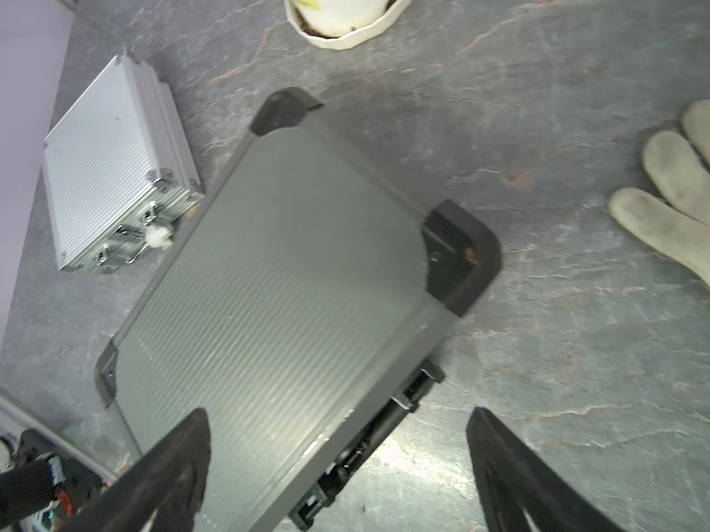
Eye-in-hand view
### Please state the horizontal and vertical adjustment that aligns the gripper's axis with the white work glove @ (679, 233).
9.1 inches to the right, 0.5 inches up

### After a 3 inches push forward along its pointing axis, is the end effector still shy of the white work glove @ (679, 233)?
Yes

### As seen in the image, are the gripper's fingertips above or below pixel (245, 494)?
Above

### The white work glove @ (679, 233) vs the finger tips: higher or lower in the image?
Higher

